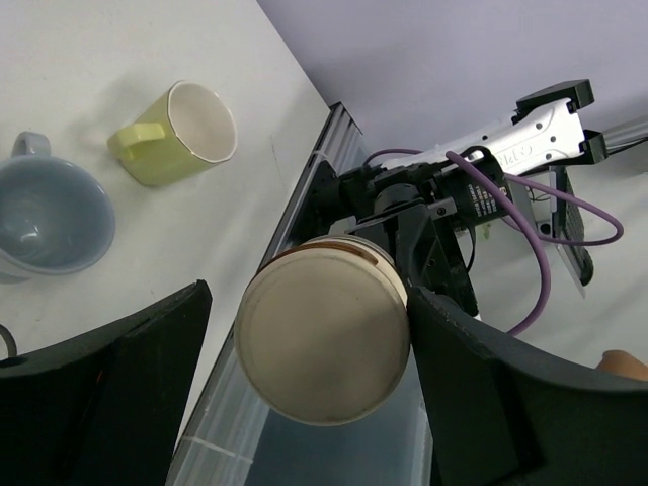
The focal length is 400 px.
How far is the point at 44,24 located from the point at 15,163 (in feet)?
0.713

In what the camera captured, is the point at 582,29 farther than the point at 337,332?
Yes

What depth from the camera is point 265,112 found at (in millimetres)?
647

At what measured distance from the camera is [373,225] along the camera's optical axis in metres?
0.272

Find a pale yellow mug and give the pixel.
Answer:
(177, 133)

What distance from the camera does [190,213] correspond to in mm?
484

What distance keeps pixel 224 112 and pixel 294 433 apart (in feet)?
1.384

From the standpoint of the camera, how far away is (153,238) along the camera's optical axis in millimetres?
437

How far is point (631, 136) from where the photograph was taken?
2.415ft

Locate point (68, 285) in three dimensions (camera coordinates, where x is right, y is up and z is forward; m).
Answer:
(-0.232, -0.036, 0.358)

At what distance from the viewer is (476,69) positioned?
0.739 metres

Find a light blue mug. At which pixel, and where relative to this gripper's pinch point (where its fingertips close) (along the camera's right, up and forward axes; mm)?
(46, 217), offset (-223, 41, 175)

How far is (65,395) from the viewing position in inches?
2.67

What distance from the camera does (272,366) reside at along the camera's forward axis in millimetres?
148

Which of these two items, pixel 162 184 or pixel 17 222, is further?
pixel 162 184

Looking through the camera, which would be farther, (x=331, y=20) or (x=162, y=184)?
(x=331, y=20)

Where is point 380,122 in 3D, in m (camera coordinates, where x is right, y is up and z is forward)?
(0.127, 0.273, 0.873)

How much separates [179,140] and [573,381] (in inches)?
14.03

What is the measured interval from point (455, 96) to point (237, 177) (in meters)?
0.491
